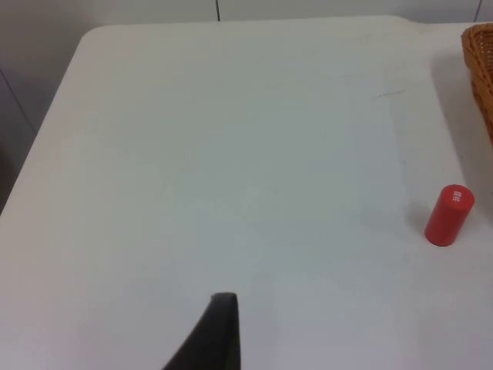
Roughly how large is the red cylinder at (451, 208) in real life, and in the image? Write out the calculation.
Real size ≈ 6.4 cm
Endpoints: (434, 244), (462, 186)
Size in pixels = sqrt((462 - 434)^2 + (244 - 186)^2) = 64 px
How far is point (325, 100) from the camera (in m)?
0.615
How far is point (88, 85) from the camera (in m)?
0.654
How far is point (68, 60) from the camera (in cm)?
80.5
